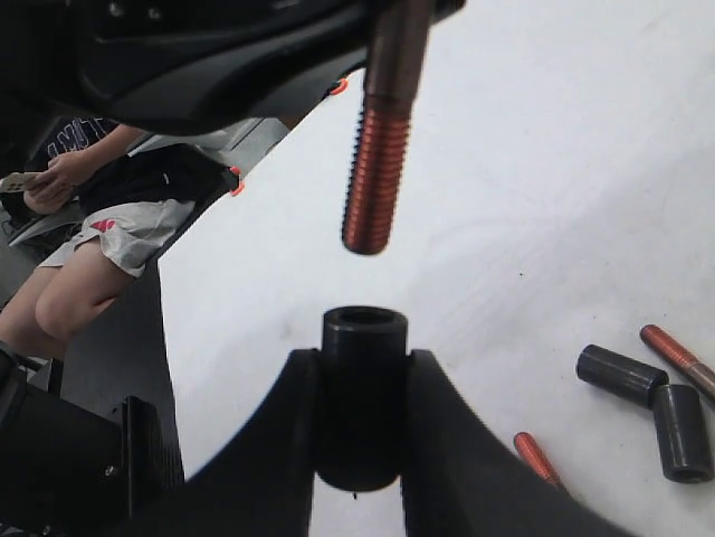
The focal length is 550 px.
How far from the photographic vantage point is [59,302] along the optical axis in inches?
50.86

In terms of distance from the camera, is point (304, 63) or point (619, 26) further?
point (619, 26)

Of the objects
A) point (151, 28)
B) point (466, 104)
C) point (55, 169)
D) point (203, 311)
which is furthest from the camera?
point (55, 169)

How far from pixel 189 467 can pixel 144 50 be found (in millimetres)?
363

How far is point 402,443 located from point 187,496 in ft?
0.170

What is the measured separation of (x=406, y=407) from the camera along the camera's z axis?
0.349 ft

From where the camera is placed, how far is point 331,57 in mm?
109

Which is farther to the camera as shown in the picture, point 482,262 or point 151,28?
point 482,262

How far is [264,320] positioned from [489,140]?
23.1cm

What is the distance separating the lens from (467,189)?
0.396 m

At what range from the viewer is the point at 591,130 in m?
0.357

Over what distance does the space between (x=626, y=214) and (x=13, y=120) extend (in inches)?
11.50

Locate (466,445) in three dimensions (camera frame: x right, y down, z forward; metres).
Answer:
(0.015, 0.029, 0.080)

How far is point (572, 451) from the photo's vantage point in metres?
0.245

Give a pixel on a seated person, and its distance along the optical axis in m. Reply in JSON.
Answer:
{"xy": [101, 213], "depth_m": 1.427}

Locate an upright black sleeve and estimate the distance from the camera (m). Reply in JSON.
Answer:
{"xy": [364, 386], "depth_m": 0.107}

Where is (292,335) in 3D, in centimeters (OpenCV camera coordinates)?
(-5.4, 7.0, 41.9)

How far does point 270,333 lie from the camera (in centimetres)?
43.7

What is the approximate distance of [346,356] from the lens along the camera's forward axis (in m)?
0.108
